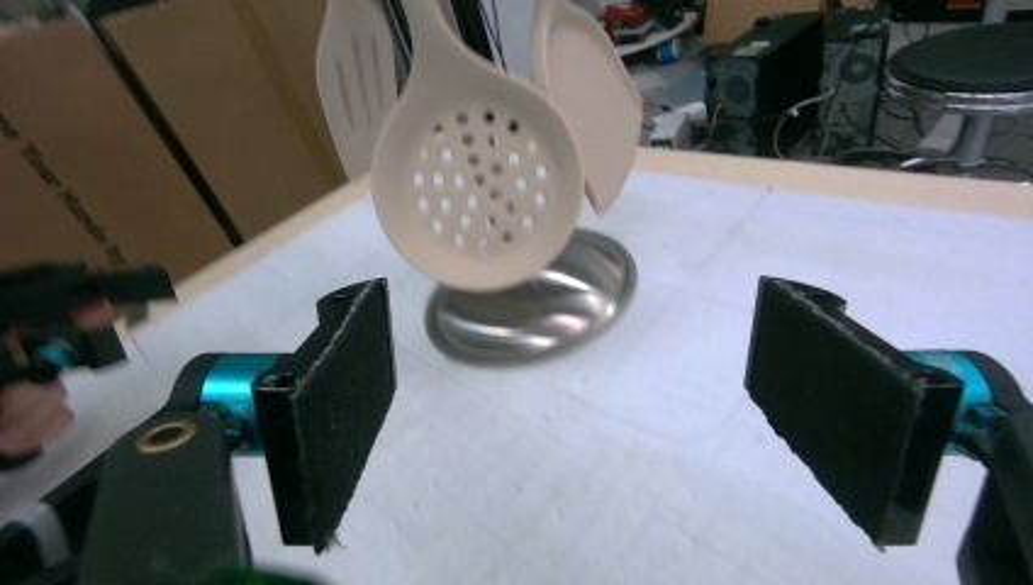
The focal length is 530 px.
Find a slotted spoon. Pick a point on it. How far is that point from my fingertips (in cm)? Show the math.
Where the fingertips would meet: at (558, 322), depth: about 11.2 cm
Slotted spoon: at (476, 176), depth: about 26.4 cm
Ahead = object depth - fingertip depth = 26.4 - 11.2 = 15.2 cm
Right of the fingertips: about -2.9 cm
Down from the fingertips: about -6.4 cm
Straight-line distance = sqrt(ahead^2 + right^2 + down^2) = sqrt(15.2^2 + (-2.9)^2 + (-6.4)^2) = 16.7 cm
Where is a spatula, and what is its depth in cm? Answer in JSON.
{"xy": [578, 71], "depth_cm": 28.2}
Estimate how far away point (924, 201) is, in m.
0.355
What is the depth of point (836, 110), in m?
1.519
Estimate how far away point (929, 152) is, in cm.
138.2
